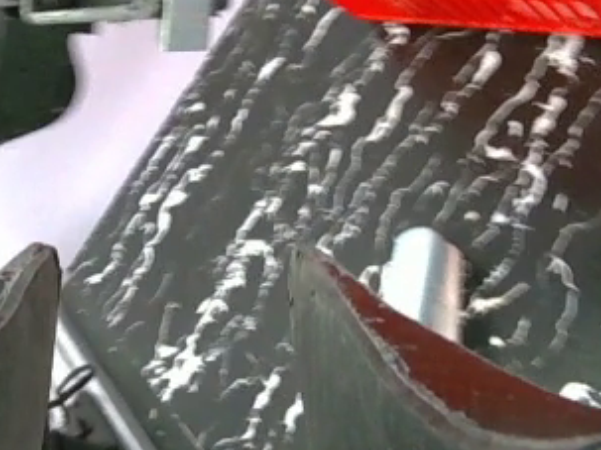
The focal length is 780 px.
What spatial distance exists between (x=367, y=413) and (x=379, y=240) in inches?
19.54

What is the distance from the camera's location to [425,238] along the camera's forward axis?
51.2cm

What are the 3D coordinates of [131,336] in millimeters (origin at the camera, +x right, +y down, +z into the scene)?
(-159, 104, 726)

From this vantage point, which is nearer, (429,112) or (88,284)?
(429,112)

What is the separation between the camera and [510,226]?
52.3cm

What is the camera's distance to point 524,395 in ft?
0.27

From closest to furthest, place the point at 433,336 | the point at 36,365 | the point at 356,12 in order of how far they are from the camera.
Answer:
the point at 433,336 < the point at 36,365 < the point at 356,12

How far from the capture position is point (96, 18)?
0.715ft

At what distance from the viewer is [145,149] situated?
0.85 meters

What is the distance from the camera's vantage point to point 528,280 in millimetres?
501

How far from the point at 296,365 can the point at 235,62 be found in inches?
14.11

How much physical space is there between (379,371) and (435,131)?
20.55 inches

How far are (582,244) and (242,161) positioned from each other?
0.33m

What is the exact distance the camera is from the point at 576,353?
1.525 ft

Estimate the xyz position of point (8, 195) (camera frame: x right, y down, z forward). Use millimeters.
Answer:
(-322, -32, 826)

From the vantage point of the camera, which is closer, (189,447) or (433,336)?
(433,336)

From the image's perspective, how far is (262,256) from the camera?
2.160 ft

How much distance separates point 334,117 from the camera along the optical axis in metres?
0.67

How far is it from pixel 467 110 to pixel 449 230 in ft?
0.31

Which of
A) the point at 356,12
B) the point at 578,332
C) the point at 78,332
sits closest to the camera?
the point at 578,332

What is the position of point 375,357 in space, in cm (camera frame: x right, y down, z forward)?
(0.8, 1.5, 9.2)

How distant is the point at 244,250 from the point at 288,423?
6.43 inches

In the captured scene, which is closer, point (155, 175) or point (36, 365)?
point (36, 365)
